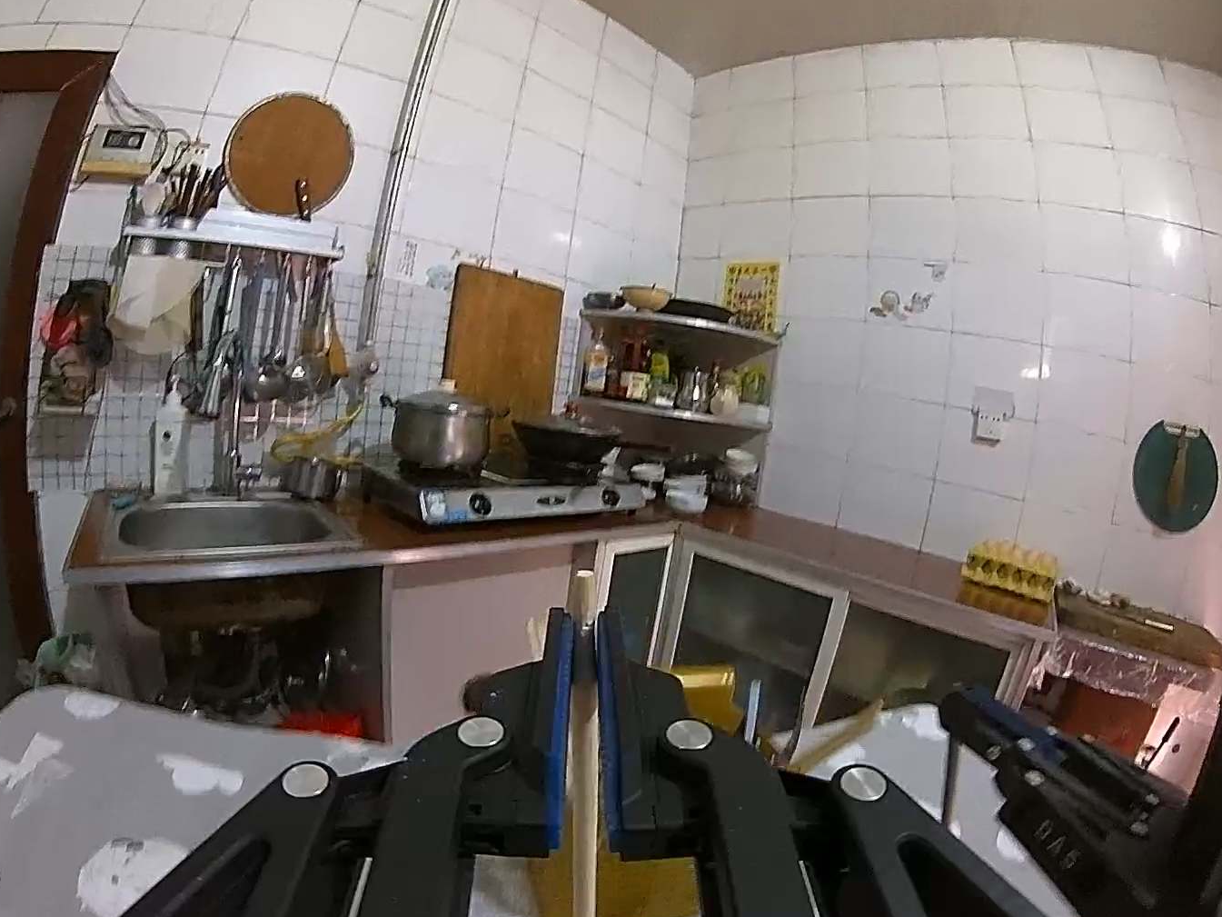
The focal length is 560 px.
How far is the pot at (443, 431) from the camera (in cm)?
137.4
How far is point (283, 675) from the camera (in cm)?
126.6
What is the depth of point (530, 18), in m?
1.52
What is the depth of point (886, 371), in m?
1.71
